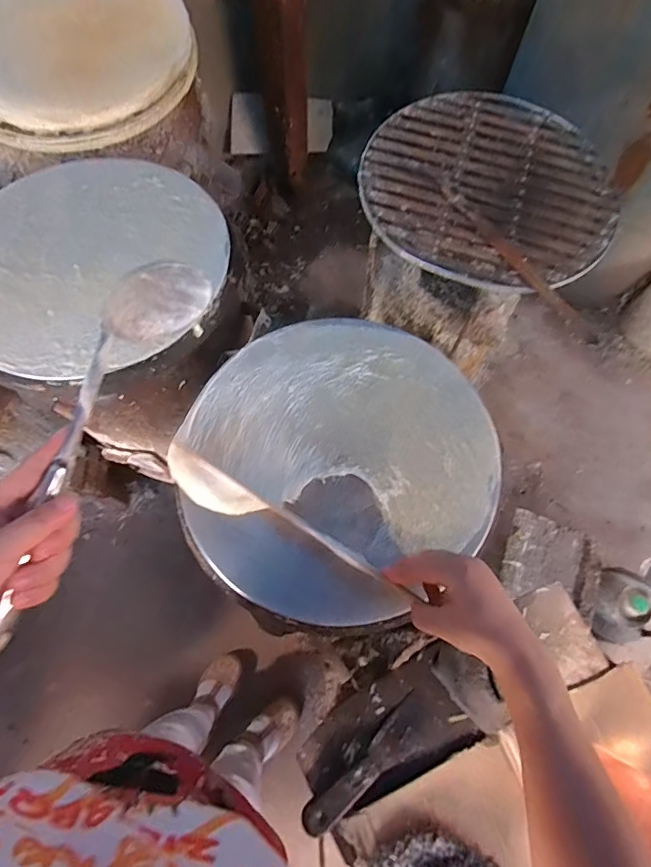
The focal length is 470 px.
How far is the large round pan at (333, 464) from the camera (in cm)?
56.1
